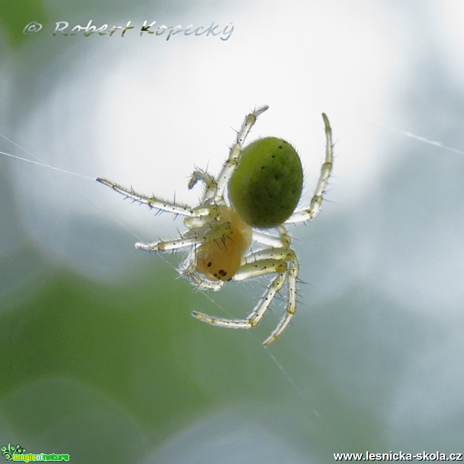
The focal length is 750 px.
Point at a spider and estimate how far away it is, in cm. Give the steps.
Pixel: (243, 222)
Opposite edges: (204, 320), (267, 107)
Size in pixels = √((267 − 204)² + (320 − 107)²) = 222 px
Real size ≈ 1.1 cm
Depth = focal length × real size ÷ size in pixels = 750 × 1.1 ÷ 222 = 3.7 cm
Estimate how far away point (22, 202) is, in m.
0.041
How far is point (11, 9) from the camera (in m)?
0.037
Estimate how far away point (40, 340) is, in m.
0.044
